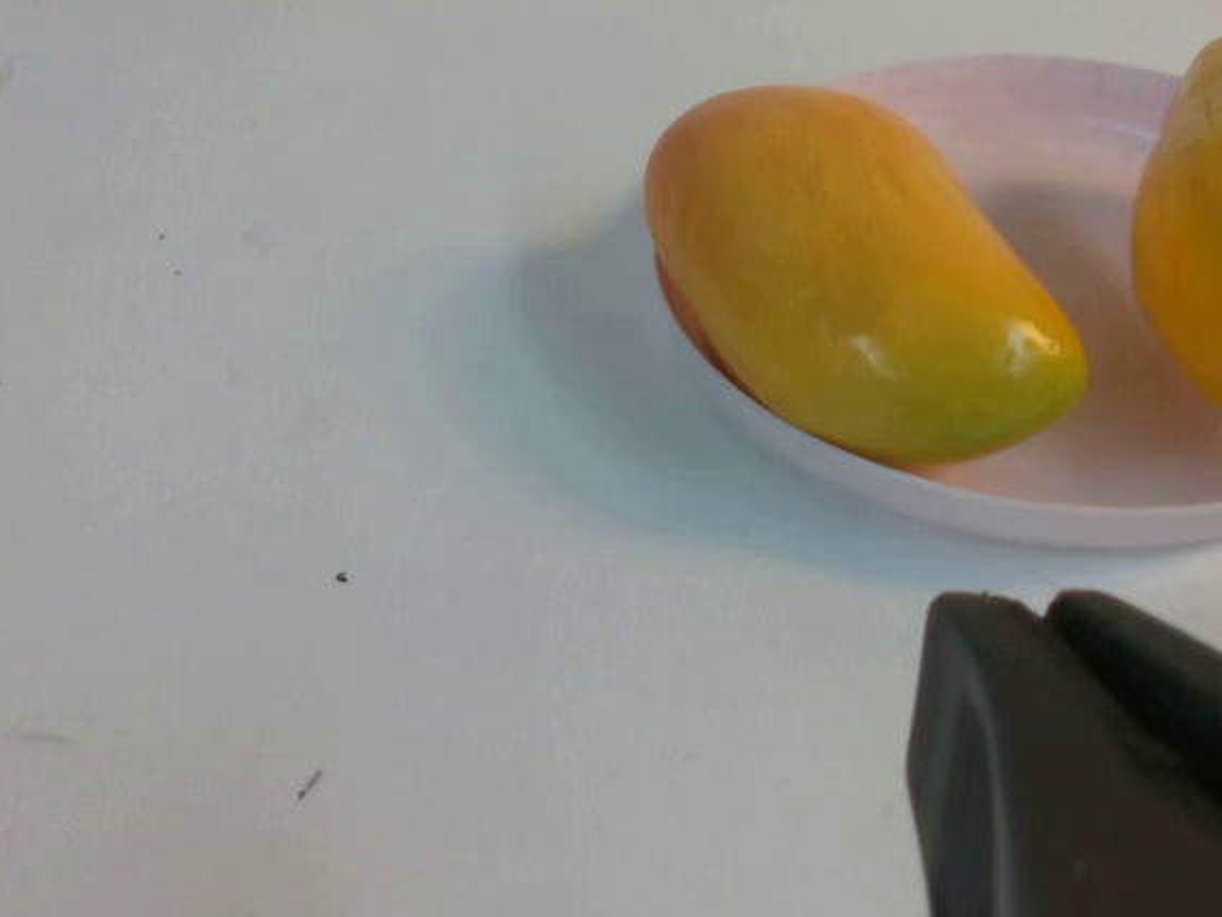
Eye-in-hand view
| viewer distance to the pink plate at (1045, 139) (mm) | 383 |
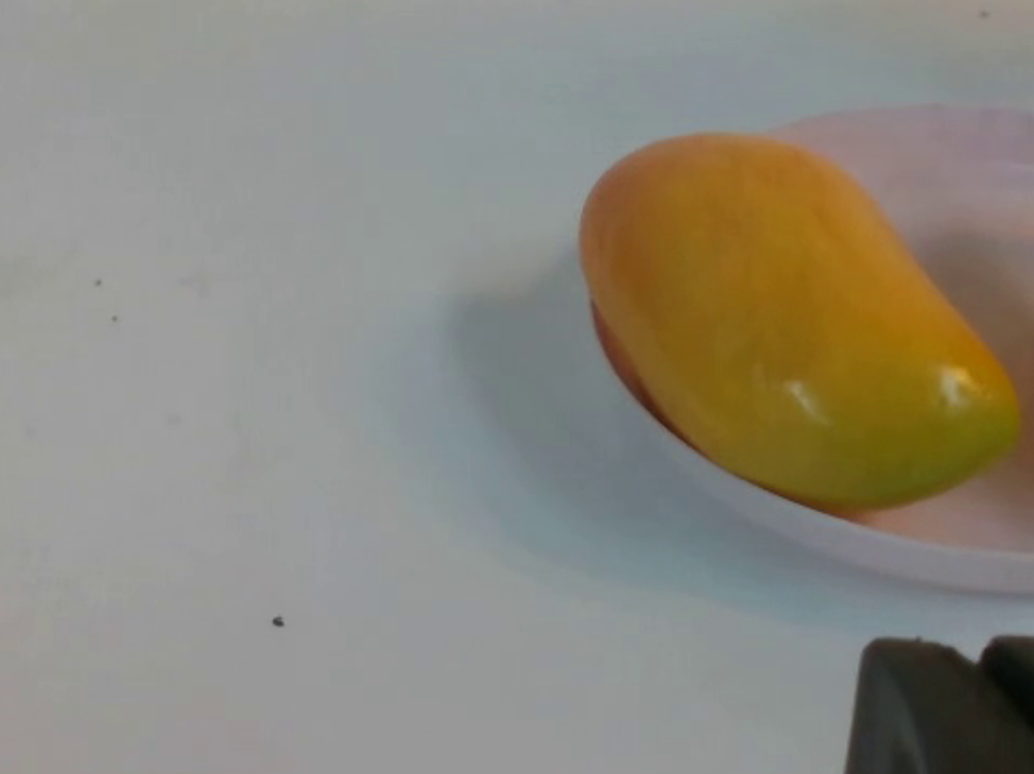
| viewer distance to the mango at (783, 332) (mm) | 265 |
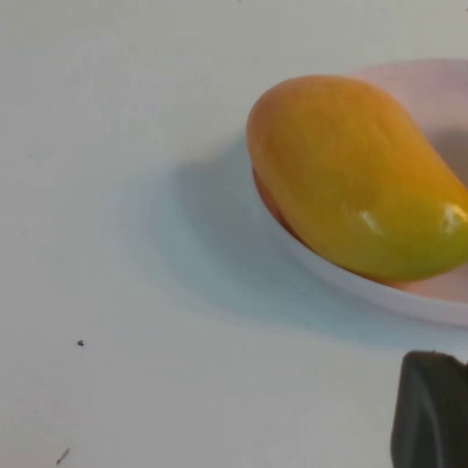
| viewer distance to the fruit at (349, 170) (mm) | 269 |
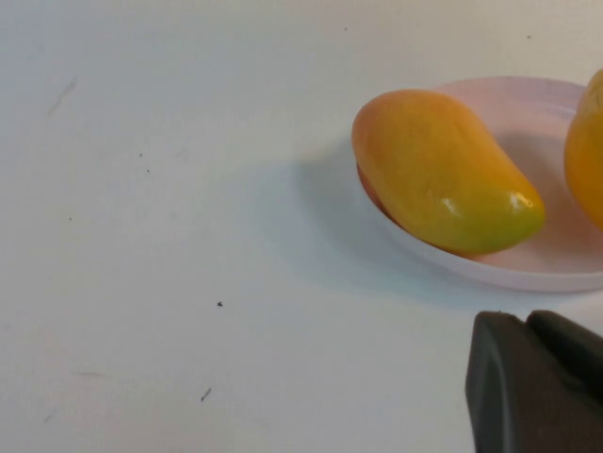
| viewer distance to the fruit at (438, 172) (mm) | 267 |
